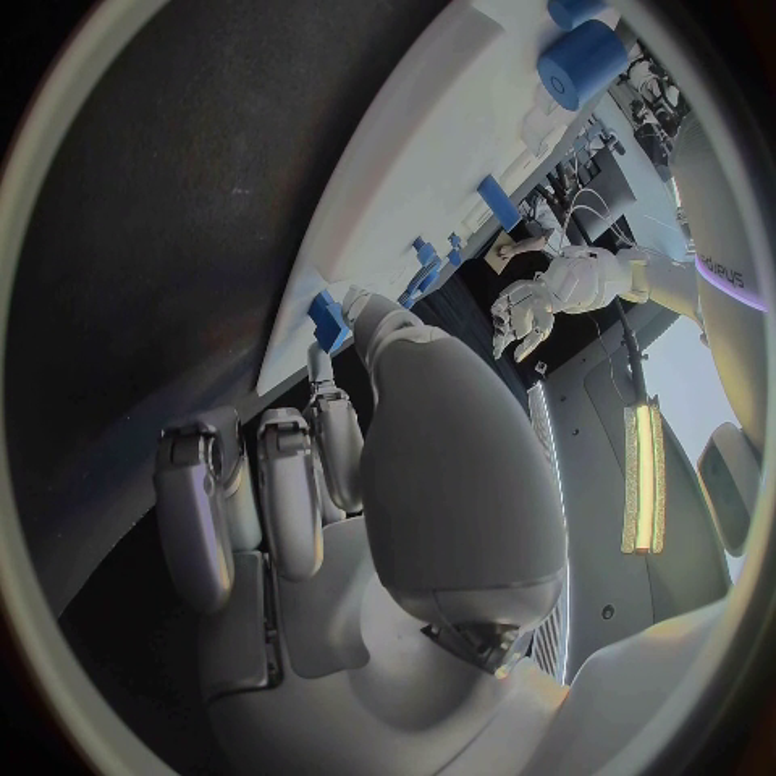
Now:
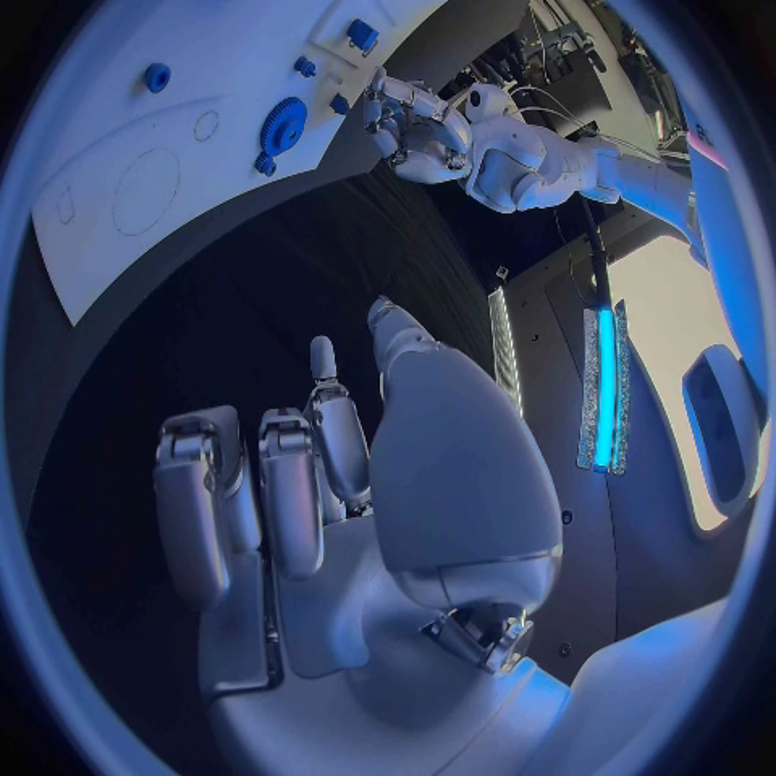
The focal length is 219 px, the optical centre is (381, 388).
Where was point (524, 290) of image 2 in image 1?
[563, 384]
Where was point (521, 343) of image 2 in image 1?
[561, 438]
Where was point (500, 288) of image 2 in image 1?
[539, 383]
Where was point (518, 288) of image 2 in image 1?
[557, 383]
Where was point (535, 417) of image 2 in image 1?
[578, 508]
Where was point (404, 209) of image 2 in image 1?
[454, 311]
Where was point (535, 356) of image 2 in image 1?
[576, 450]
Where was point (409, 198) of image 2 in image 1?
[457, 300]
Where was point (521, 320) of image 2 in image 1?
[561, 415]
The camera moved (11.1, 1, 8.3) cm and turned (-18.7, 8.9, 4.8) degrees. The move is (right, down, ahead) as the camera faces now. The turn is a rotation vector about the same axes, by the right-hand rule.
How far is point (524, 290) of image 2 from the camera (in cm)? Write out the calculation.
Same point in image 1: (563, 384)
Lens distortion: too large to triangulate
Estimated depth: about 221.7 cm
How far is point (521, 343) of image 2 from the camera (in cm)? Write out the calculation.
Same point in image 1: (561, 438)
Lens distortion: too large to triangulate
Estimated depth: about 188.9 cm
